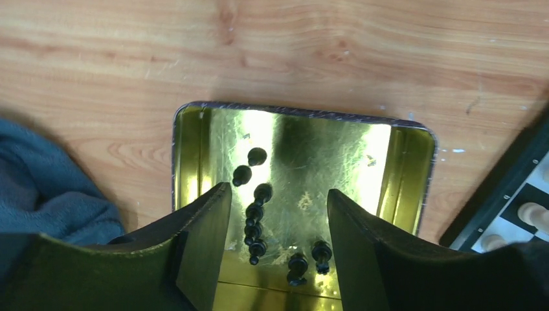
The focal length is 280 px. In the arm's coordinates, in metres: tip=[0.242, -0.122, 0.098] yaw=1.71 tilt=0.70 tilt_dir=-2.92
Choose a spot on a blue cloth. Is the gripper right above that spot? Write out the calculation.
Blue cloth: pixel (54, 204)
Where the gripper would land: (286, 162)
Gap right in the picture ≈ -0.186 m
Gap up in the picture ≈ -0.035 m
Picture right, in the arm's axes = (cos(yaw), sin(yaw)) = (cos(1.71), sin(1.71)) = (-0.139, 0.990)
Picture up, in the arm's axes = (-sin(yaw), cos(yaw)) = (-0.990, -0.139)
Move = gap right · picture right + gap up · picture up = -0.186 · (-0.139, 0.990) + (-0.035) · (-0.990, -0.139) = (0.061, -0.179) m
New position = tip + move = (0.242, -0.122) + (0.061, -0.179) = (0.303, -0.301) m
Length of the move = √(0.061² + (-0.179)²) = 0.189 m
Lined up (within 0.02 m)? 0.189 ≥ 0.02, so no
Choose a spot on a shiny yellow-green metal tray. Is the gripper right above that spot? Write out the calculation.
Shiny yellow-green metal tray: pixel (362, 155)
Where the gripper would land: (286, 162)
Gap right in the picture ≈ 0.062 m
Gap up in the picture ≈ 0.008 m
Picture right, in the arm's axes = (cos(yaw), sin(yaw)) = (cos(1.71), sin(1.71)) = (-0.139, 0.990)
Picture up, in the arm's axes = (-sin(yaw), cos(yaw)) = (-0.990, -0.139)
Move = gap right · picture right + gap up · picture up = 0.062 · (-0.139, 0.990) + 0.008 · (-0.990, -0.139) = (-0.017, 0.060) m
New position = tip + move = (0.242, -0.122) + (-0.017, 0.060) = (0.225, -0.062) m
Length of the move = √((-0.017)² + 0.060²) = 0.062 m
Lined up (within 0.02 m)? 0.062 ≥ 0.02, so no
